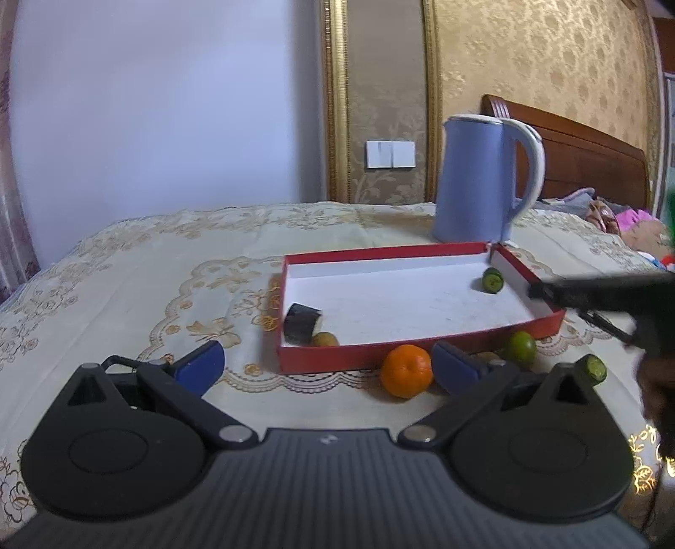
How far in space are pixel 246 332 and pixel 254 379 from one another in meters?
0.07

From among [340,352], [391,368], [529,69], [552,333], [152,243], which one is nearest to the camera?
[391,368]

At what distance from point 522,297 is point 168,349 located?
43.6 centimetres

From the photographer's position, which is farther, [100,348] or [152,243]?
[152,243]

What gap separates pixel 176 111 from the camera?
2.817 ft

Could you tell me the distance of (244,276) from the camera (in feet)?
1.45

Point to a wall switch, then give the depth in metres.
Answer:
[387, 155], 0.975 metres

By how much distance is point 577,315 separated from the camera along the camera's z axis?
1.036ft

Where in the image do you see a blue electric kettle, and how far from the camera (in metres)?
(477, 178), 0.457 metres

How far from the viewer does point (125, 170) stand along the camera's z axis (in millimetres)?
886

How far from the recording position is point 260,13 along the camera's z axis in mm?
773

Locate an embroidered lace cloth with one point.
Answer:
(169, 270)

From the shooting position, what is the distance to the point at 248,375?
0.27 metres

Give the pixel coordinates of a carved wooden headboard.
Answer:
(591, 156)

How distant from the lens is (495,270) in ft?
1.23

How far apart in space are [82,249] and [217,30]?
0.79m

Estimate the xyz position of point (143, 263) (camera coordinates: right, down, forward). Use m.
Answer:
(-0.331, -0.005, 0.495)

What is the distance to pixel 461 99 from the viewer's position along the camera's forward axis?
0.99 metres

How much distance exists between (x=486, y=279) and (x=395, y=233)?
0.24 metres

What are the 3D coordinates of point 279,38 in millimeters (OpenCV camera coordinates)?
(-159, -750, 825)

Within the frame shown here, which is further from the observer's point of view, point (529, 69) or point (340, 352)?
point (529, 69)
